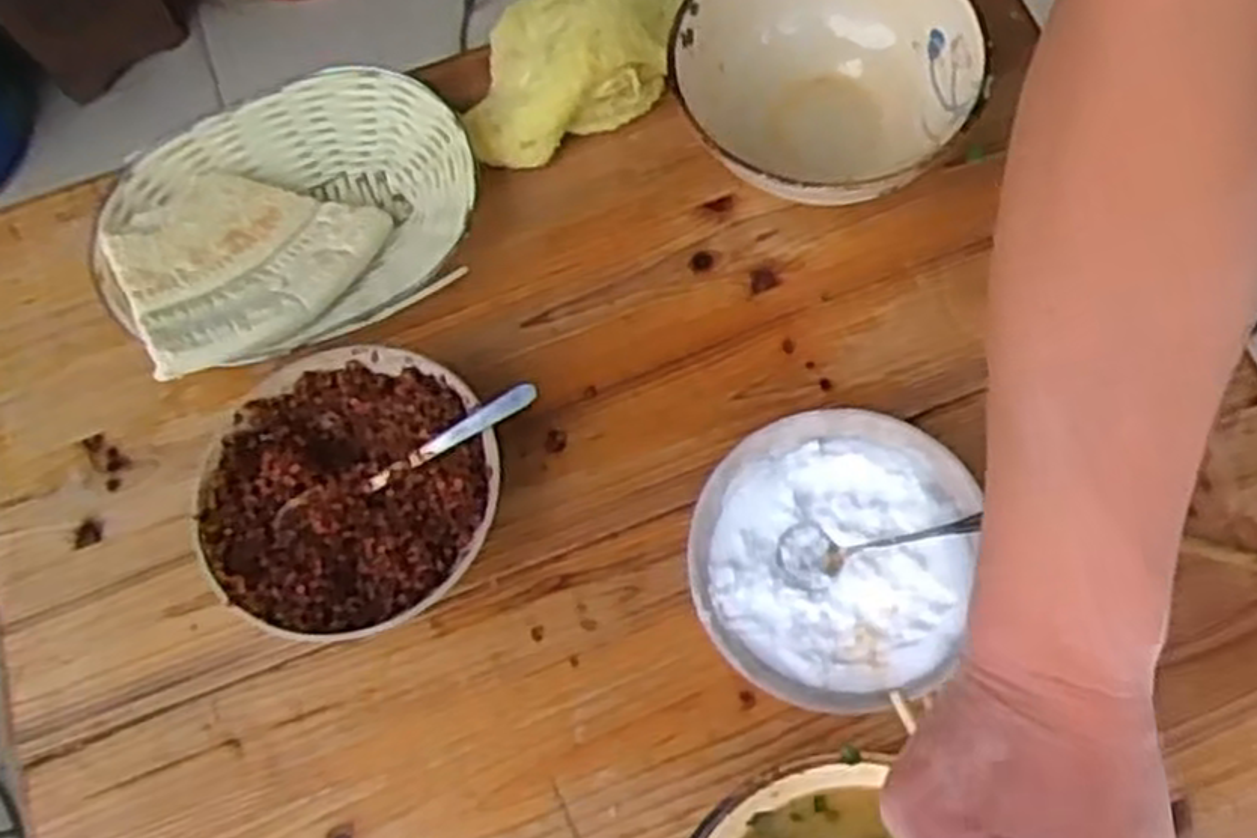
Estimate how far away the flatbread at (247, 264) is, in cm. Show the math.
Edge pixels: (138, 338), (389, 213)
Real size ≈ 15.8 cm
Size in pixels = √((389 − 138)² + (338 − 213)²) = 280 px
Focal length ≈ 1150 px
Distance from the camera = focal length × real size / size in pixels = 1150 × 15.8 / 280 = 64.9 cm
